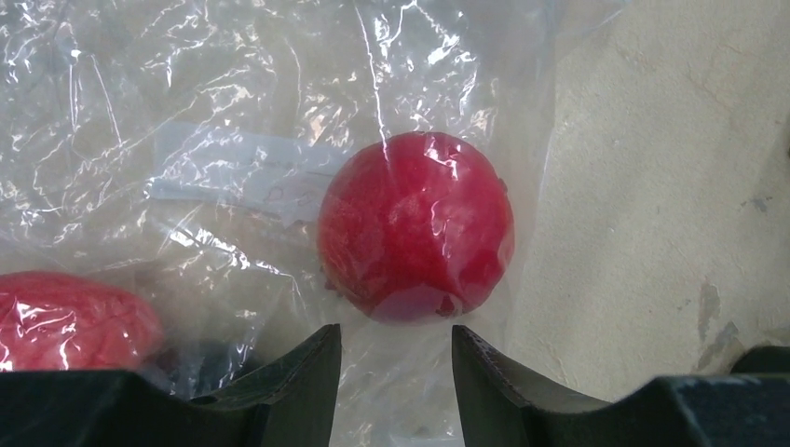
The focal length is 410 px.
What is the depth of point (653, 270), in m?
0.219
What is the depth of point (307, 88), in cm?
18.7
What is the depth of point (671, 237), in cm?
21.9
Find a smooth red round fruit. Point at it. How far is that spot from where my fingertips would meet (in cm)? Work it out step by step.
Where the fingertips would meet: pixel (395, 328), depth: about 14.6 cm
Smooth red round fruit: pixel (415, 218), depth: about 12.6 cm
Ahead = object depth - fingertip depth = 12.6 - 14.6 = -2.0 cm
Right of the fingertips: about 0.7 cm
Down from the fingertips: about -3.9 cm
Distance = sqrt(ahead^2 + right^2 + down^2) = sqrt((-2.0)^2 + 0.7^2 + (-3.9)^2) = 4.4 cm
